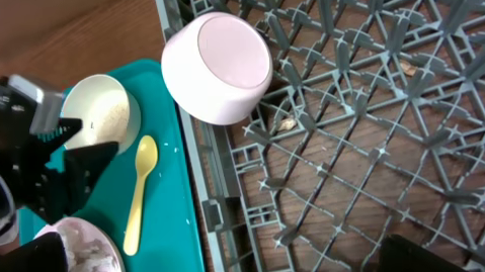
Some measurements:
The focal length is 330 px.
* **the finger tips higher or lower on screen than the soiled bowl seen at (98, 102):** lower
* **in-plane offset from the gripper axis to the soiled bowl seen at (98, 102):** left: 18 centimeters, down: 9 centimeters
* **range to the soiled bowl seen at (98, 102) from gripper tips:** 44 centimeters
